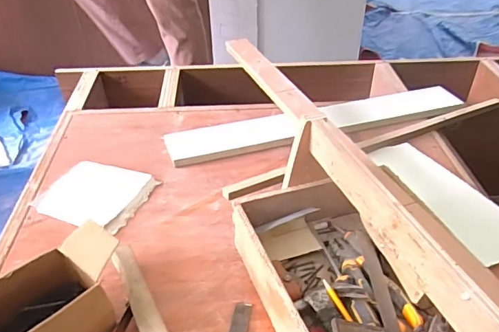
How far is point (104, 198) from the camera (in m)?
0.79
